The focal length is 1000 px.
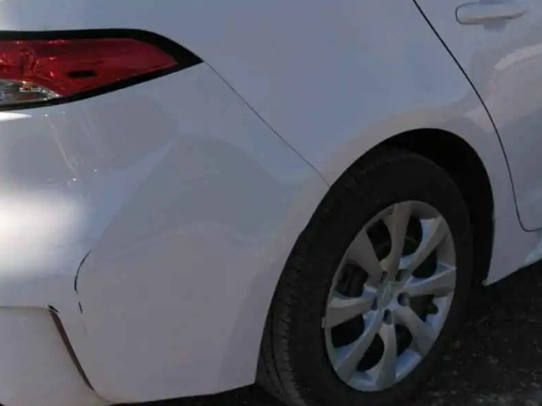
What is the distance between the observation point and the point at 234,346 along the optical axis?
2.28 metres

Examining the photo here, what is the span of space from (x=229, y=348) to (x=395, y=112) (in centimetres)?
67

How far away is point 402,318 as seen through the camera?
8.76 ft

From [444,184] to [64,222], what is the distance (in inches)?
42.3

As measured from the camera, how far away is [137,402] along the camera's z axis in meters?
2.28

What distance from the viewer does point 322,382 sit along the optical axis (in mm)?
2486

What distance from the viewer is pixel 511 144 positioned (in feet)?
9.07

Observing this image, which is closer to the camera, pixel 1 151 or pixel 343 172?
pixel 1 151

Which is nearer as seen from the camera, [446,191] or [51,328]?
[51,328]

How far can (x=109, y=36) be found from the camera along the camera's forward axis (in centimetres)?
196

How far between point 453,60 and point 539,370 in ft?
3.34

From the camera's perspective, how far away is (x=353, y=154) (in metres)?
2.30

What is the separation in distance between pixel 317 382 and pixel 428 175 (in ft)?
1.93

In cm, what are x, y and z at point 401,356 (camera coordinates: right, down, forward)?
(36, 42, 275)

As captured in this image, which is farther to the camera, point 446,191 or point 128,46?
point 446,191

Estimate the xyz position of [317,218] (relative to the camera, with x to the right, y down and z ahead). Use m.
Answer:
(0.11, 0.04, 2.31)

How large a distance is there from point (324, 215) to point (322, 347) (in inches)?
13.5

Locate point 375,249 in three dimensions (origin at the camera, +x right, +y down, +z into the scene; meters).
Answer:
(0.27, 0.12, 2.55)

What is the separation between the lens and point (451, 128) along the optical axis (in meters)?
2.55

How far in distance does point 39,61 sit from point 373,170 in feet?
2.83

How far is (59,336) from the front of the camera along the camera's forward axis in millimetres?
2025
